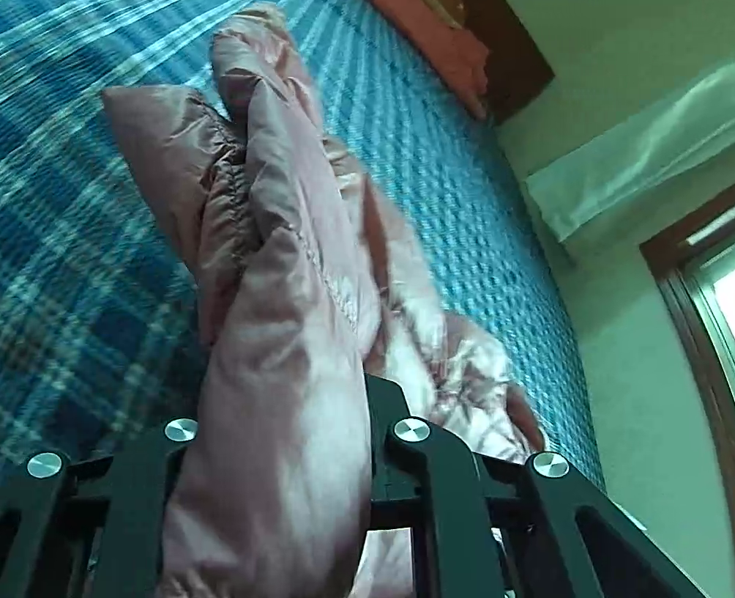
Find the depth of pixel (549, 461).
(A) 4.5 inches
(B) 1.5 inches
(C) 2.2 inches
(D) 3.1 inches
D
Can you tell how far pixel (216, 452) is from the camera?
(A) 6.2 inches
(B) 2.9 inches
B
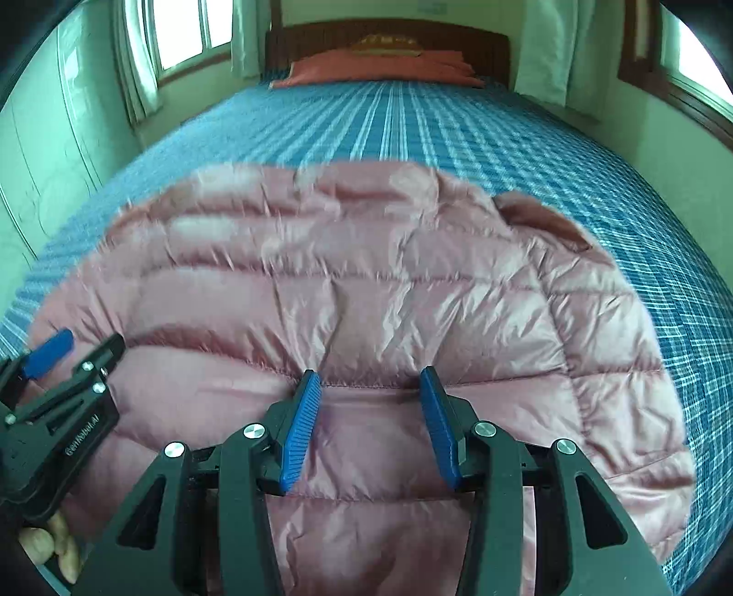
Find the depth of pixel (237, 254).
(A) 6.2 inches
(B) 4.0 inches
A
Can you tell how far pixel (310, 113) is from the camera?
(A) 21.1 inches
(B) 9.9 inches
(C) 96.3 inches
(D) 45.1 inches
A
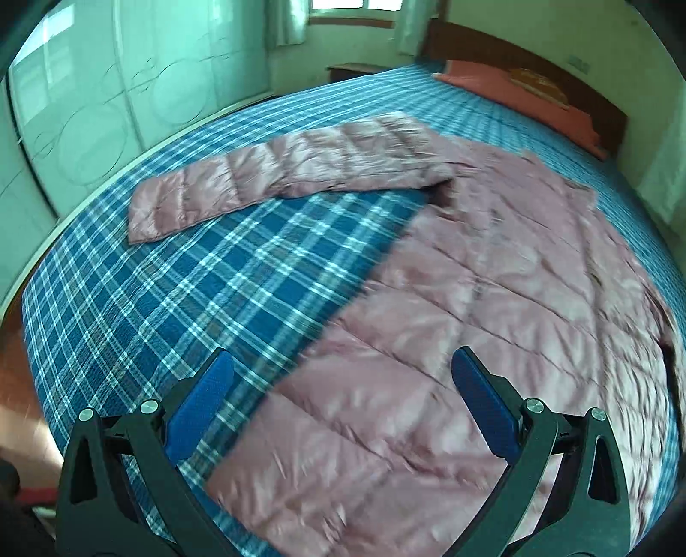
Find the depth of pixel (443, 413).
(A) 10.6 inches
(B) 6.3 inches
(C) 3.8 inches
B
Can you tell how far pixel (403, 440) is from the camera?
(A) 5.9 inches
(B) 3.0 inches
A
